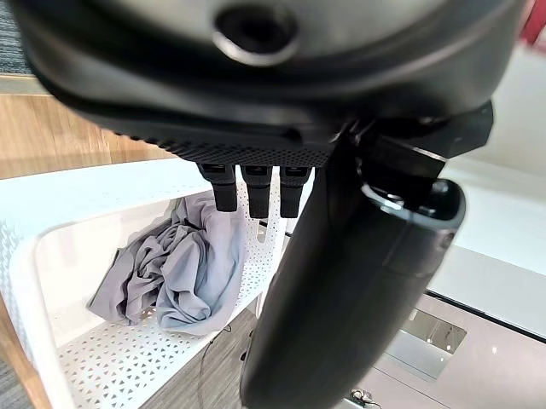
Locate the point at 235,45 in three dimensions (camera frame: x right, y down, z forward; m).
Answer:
(-0.008, -0.029, 0.044)

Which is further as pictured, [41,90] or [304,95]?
[41,90]

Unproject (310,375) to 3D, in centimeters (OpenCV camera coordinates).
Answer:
(0.7, 4.6, 7.4)

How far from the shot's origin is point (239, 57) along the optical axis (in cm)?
4.6

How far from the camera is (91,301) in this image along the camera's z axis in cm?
33.9

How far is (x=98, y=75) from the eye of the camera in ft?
0.149

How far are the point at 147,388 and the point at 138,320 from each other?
9.2cm

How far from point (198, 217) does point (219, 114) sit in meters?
0.352

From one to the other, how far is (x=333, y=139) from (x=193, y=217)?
353 millimetres

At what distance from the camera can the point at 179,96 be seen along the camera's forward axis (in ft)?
0.162

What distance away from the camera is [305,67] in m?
0.046

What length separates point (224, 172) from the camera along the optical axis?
12.8cm

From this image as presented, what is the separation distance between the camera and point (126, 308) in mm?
358

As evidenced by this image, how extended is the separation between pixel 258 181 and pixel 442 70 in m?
0.108

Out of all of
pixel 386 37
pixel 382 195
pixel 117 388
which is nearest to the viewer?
pixel 386 37

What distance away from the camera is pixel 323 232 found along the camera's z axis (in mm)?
62

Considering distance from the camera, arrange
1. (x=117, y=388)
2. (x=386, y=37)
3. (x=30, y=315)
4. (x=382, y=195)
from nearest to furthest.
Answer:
(x=386, y=37), (x=382, y=195), (x=30, y=315), (x=117, y=388)

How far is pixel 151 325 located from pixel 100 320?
6.7cm

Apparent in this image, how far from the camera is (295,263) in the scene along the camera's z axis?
0.070 metres

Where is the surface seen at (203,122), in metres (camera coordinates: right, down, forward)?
(-0.017, -0.019, 0.055)

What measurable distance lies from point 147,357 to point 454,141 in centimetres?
39.5

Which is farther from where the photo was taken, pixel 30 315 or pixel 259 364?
pixel 30 315

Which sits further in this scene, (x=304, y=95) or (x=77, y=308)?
(x=77, y=308)
